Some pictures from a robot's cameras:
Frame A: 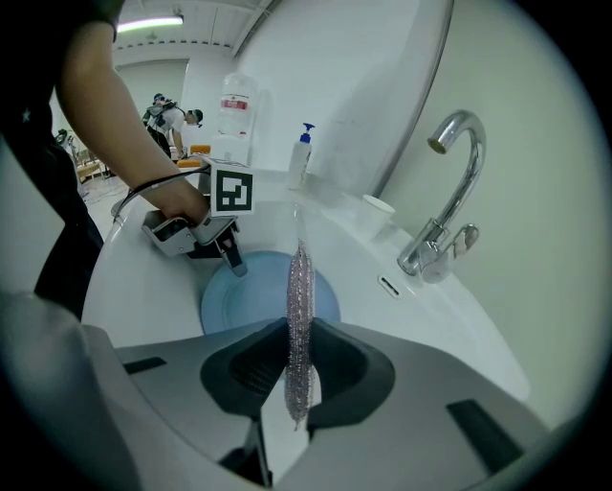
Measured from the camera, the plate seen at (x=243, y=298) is 253 mm away.
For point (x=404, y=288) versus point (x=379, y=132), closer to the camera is point (x=404, y=288).
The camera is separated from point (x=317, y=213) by 348 mm.
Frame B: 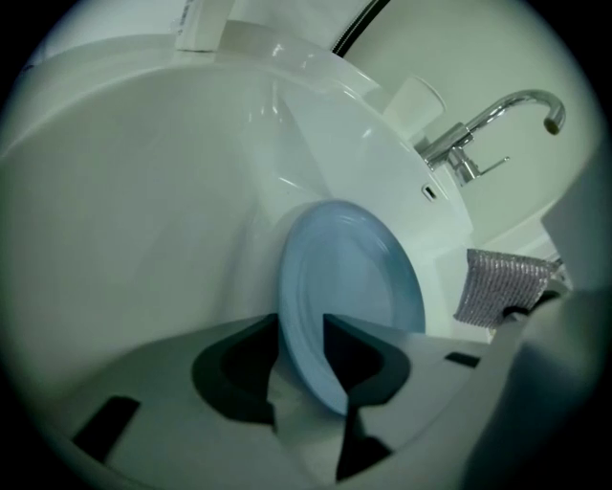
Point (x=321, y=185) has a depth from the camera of 189 mm.
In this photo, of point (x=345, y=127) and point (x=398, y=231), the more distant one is point (x=398, y=231).
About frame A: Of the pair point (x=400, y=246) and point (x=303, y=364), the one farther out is point (x=400, y=246).
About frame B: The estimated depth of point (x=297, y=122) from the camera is 128 mm.
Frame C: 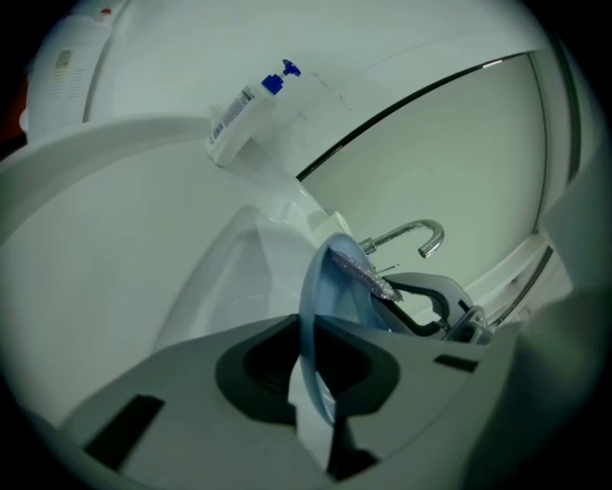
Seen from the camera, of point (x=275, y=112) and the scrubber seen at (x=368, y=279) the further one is point (x=275, y=112).
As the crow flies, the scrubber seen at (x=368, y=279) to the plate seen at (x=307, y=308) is 81 mm.
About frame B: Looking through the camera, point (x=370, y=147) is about 151 mm away.
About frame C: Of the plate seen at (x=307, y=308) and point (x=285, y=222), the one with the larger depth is point (x=285, y=222).
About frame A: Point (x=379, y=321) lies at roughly 243 mm from the camera.
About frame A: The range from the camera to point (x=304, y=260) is 113 mm.
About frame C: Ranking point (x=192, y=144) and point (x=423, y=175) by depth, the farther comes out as point (x=423, y=175).
